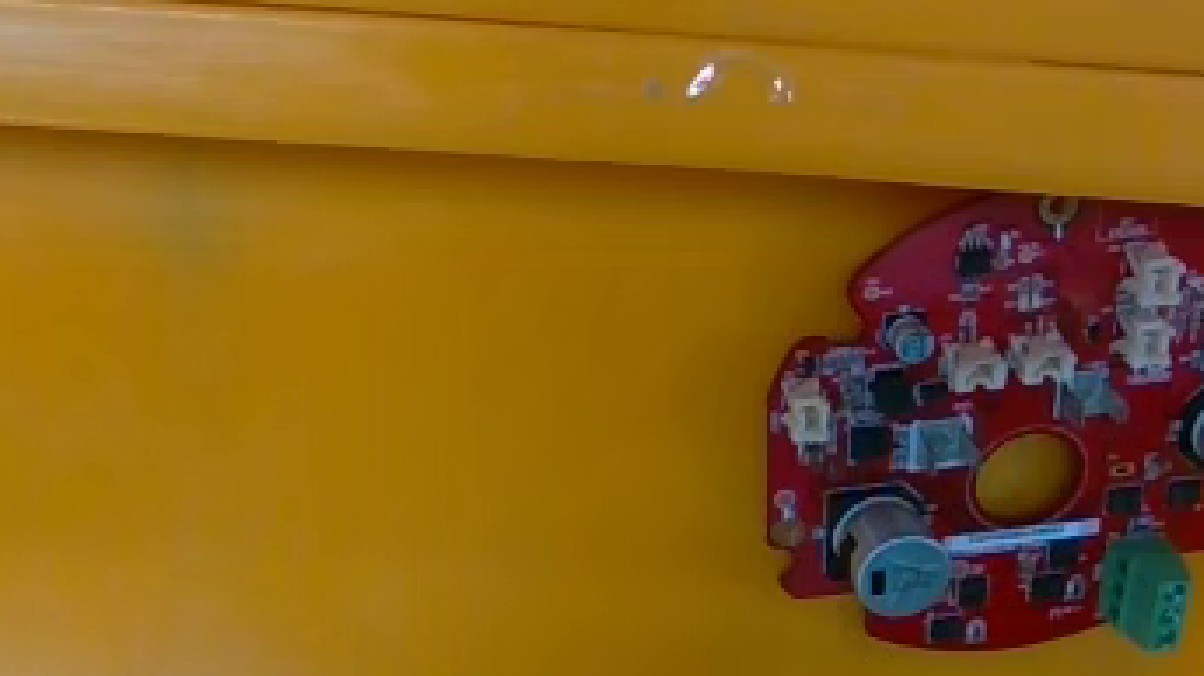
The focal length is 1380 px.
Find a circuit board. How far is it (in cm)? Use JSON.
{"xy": [960, 338], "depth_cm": 22.4}
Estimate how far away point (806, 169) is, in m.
0.16
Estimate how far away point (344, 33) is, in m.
0.16
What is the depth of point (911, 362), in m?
0.23
